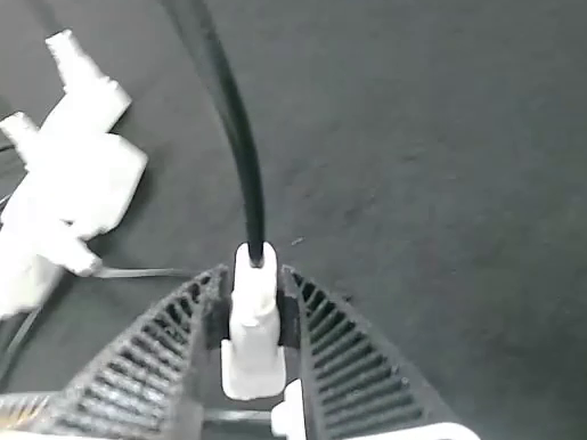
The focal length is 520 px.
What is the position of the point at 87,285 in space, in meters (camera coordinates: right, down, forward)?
(-0.116, 0.037, 0.290)

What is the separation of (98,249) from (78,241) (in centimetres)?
2.0

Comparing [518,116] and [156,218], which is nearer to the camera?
[518,116]

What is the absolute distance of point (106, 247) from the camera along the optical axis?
0.978ft

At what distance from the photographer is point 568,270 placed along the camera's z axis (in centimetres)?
21.2

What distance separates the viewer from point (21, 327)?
0.293 meters

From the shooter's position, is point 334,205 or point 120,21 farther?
point 120,21

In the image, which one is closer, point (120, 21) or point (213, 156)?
point (213, 156)

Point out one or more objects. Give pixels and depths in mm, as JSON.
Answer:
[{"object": "black table", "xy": [473, 120], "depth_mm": 258}, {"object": "white two-prong plug", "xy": [251, 341], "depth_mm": 125}]

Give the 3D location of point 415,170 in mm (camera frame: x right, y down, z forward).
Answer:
(60, -24, 255)

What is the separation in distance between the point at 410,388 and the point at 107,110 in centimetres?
29.2

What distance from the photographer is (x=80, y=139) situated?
30.3 centimetres

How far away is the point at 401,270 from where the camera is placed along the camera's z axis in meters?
0.234

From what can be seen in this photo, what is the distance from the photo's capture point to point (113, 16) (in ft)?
1.332

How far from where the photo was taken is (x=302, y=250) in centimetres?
25.6

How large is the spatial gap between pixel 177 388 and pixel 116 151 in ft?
0.749

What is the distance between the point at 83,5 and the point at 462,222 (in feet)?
1.193

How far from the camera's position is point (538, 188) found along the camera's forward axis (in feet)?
0.759
